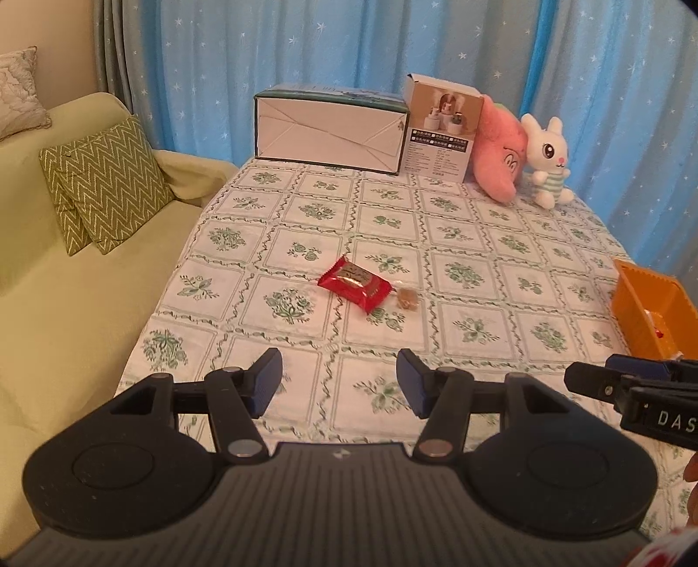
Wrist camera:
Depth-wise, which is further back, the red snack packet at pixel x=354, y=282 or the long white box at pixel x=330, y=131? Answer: The long white box
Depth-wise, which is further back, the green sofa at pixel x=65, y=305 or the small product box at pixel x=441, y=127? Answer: The green sofa
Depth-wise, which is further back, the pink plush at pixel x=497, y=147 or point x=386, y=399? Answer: The pink plush at pixel x=497, y=147
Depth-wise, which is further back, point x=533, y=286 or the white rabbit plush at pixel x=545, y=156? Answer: The white rabbit plush at pixel x=545, y=156
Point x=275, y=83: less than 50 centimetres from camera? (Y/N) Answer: N
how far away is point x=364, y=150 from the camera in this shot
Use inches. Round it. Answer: Roughly 22 inches
